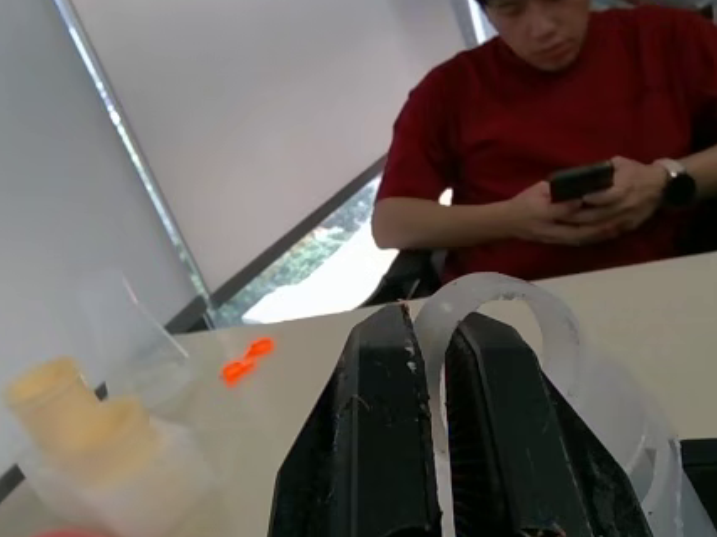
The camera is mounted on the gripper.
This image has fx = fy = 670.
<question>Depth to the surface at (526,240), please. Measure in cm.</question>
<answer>93.8 centimeters</answer>
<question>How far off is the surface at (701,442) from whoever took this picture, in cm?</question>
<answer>13.6 centimeters</answer>
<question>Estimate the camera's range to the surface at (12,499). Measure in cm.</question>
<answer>56.3 centimeters</answer>
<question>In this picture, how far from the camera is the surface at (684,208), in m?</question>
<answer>0.916 meters</answer>
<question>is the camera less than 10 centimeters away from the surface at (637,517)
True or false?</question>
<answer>True</answer>
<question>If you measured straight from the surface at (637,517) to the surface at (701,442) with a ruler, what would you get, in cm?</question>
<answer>8.6 centimeters</answer>
